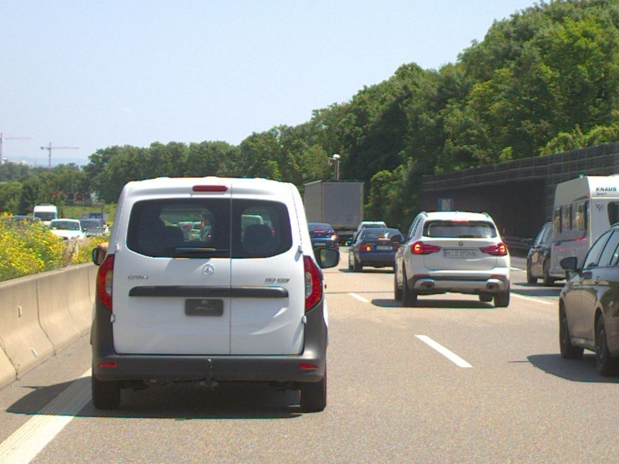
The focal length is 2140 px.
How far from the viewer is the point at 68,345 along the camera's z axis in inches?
893

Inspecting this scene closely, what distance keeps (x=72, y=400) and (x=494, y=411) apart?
135 inches

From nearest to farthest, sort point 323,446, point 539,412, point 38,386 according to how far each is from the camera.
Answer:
point 323,446 → point 539,412 → point 38,386

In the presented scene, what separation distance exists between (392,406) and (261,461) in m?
3.98

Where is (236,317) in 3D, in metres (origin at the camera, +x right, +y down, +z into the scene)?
(-0.51, 0.59, 14.92)

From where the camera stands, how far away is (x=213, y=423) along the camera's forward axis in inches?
605

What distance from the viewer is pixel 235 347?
1509cm

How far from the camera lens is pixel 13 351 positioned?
18.7 meters

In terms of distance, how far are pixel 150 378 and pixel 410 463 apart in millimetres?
2499

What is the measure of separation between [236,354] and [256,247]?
2.50 feet

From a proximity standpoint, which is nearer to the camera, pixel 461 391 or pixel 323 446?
pixel 323 446

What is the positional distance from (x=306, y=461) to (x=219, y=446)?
101cm

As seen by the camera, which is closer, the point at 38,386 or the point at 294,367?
the point at 294,367

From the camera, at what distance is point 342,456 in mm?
13565

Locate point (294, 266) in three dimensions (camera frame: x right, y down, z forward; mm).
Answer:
(-107, 244, 15161)

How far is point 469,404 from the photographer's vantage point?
57.3 ft

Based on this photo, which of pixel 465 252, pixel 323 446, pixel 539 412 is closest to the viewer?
pixel 323 446

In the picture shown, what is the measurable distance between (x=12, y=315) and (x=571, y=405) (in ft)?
16.7

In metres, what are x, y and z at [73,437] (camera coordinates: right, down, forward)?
(-1.61, 1.39, 14.60)

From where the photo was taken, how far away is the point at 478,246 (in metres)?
36.3

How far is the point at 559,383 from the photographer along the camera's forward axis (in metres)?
19.9

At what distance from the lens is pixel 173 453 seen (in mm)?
13748

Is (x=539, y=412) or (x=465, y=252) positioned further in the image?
(x=465, y=252)
